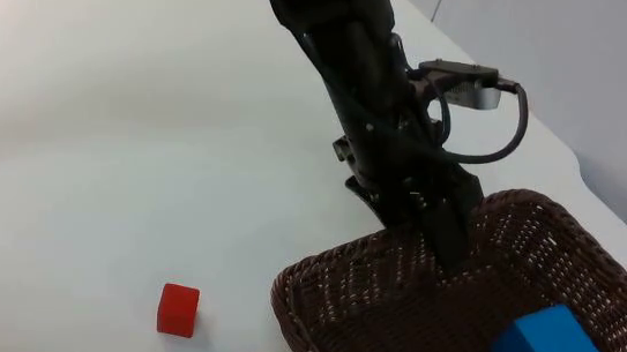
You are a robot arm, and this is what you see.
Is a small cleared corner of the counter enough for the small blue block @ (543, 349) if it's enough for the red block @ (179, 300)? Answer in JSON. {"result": "no"}
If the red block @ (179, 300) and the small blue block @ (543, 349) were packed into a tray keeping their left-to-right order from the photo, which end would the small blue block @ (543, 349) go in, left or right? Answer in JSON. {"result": "right"}
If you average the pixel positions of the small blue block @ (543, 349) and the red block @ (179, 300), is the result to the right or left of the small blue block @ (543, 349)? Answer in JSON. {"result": "left"}
